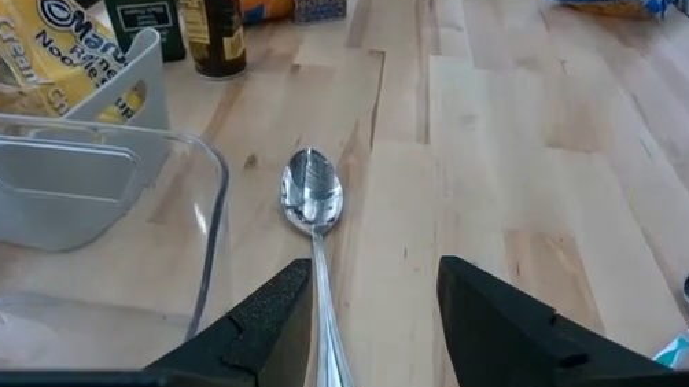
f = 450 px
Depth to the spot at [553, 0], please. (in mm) That's 573 mm.
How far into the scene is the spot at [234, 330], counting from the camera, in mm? It's 69 mm away.
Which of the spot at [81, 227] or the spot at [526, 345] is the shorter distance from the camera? The spot at [526, 345], it seems.
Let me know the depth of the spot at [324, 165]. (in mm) Somewhere near 281 mm.
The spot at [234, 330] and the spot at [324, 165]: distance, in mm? Looks like 216 mm.
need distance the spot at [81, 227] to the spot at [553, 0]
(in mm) Just about 592 mm.
